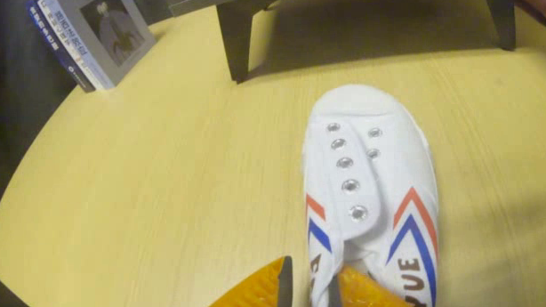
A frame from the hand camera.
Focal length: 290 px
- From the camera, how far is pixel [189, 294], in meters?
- About 0.190m.
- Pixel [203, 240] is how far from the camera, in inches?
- About 8.5in.
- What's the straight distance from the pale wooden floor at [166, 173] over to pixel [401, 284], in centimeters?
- About 23.0cm.
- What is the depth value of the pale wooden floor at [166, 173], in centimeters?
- About 27.2cm.
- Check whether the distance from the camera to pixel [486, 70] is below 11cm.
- No.
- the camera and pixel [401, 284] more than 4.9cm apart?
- Yes.
